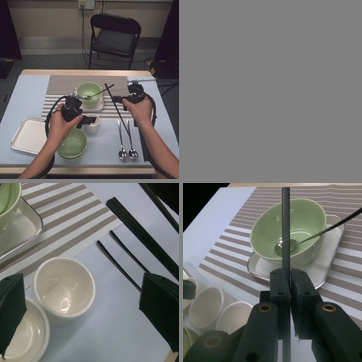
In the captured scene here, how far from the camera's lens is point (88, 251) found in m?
0.27

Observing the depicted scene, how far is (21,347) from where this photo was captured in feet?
0.56

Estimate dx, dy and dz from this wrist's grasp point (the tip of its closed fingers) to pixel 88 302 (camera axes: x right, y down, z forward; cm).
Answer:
(0.5, 2.2, 4.7)

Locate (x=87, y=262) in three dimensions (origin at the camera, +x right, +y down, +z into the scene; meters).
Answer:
(-0.004, -0.016, 0.260)

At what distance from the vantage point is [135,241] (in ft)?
1.06

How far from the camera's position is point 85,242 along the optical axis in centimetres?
27.5

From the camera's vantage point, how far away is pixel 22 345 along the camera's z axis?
0.17 meters

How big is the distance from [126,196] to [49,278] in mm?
280

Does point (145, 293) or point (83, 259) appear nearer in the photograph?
point (145, 293)

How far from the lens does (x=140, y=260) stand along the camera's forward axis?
30.8 centimetres

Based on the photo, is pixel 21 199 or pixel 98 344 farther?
pixel 21 199

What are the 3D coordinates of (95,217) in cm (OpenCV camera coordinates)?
(1.1, -10.3, 30.9)

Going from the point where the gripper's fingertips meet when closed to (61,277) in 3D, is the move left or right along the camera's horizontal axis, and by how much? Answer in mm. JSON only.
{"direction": "left", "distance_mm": 29}

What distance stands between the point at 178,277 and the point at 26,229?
0.932ft

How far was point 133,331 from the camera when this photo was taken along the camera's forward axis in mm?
242

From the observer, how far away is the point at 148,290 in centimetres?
9.7

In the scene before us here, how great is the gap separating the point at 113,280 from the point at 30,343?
153 mm

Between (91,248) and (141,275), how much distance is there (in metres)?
0.10

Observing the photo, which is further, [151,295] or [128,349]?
[128,349]

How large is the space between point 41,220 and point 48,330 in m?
0.17

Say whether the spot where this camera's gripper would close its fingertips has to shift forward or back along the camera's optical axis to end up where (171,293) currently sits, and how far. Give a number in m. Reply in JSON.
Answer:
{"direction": "back", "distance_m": 0.032}

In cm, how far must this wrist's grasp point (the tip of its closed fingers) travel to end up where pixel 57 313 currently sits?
4.6

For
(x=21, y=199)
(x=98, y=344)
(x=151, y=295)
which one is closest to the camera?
(x=151, y=295)

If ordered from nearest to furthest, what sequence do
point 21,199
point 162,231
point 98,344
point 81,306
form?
point 81,306, point 98,344, point 21,199, point 162,231

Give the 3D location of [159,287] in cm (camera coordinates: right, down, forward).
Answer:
(3.5, 0.8, 8.9)

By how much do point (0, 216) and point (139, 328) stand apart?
23.5 cm

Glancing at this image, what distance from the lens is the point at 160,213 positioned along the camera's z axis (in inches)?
15.52
